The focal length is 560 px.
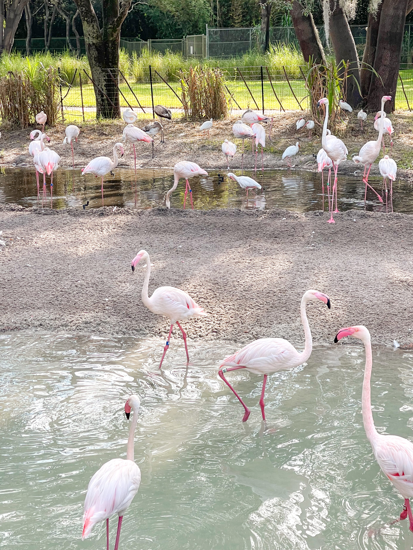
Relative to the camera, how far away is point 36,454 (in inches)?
145

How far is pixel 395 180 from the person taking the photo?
10.9 metres

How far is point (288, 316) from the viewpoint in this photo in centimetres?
545

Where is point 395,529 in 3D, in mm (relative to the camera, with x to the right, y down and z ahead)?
(1057, 1430, 3117)

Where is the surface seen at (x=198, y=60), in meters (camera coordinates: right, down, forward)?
(-0.39, -10.37, 26.83)

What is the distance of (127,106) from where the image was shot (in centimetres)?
1984

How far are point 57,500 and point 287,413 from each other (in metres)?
1.75

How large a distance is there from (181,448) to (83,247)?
4.15 m

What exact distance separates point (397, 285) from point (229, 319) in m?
1.85

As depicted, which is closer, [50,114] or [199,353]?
[199,353]

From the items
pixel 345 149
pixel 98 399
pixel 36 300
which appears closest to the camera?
pixel 98 399

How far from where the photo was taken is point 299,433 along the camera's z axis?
393 centimetres

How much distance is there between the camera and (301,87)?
22281mm

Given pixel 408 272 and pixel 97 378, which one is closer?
pixel 97 378

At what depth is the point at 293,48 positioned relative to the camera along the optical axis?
25281mm

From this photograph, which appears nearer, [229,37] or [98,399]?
[98,399]

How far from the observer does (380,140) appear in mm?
8961

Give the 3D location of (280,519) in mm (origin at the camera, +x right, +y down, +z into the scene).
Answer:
(423, 1398, 3174)

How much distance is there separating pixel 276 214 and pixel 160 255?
7.48 feet

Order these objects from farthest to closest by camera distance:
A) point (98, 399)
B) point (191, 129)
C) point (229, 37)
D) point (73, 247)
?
point (229, 37) > point (191, 129) > point (73, 247) > point (98, 399)

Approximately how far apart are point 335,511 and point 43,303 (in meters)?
3.80

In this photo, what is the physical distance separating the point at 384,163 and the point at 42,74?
1093cm

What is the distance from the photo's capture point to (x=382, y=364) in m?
4.70
